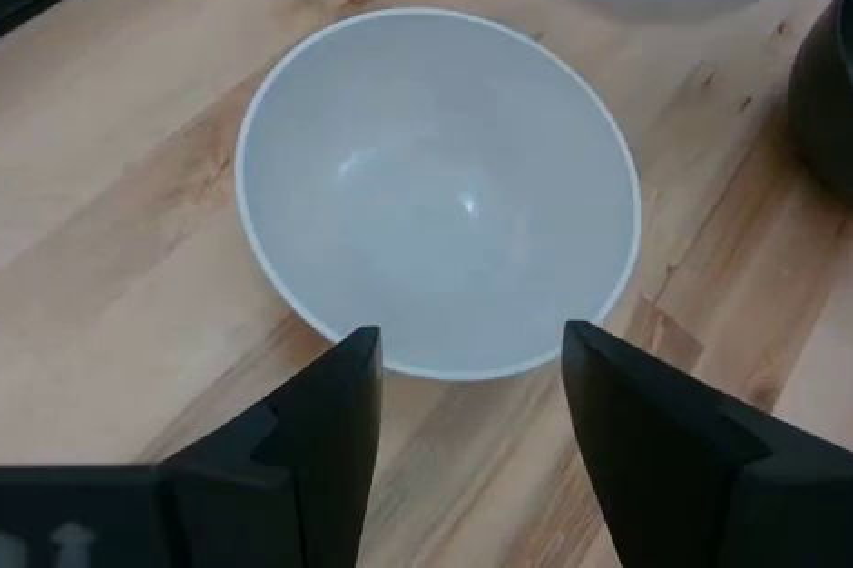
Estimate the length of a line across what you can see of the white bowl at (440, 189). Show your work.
True span ~ 15.0 cm
Edges: (250, 105), (625, 281)
Apparent span = sqrt((625 - 250)**2 + (281 - 105)**2) = 414 px
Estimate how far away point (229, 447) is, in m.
0.062
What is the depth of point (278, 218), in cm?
22.5
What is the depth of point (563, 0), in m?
0.358
